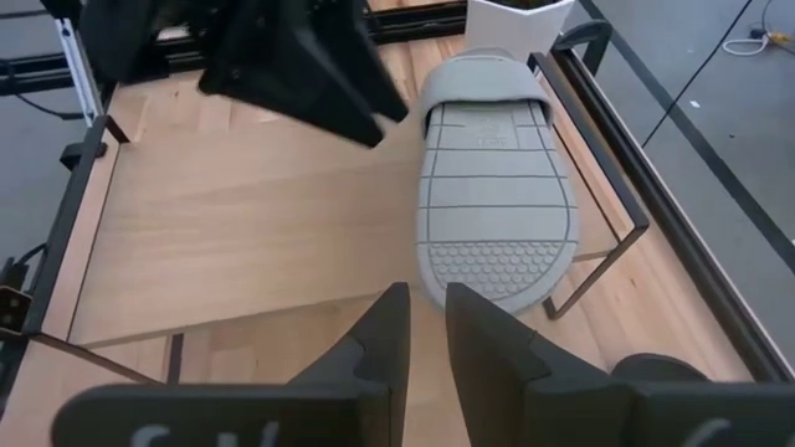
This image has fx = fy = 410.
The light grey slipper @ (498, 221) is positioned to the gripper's right.
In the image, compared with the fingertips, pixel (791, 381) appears lower.
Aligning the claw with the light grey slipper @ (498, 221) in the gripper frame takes 5.2 centimetres to the right and 2.9 centimetres down.
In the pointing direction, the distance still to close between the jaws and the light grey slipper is 13.6 centimetres.
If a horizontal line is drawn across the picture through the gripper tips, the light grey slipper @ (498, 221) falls above it.
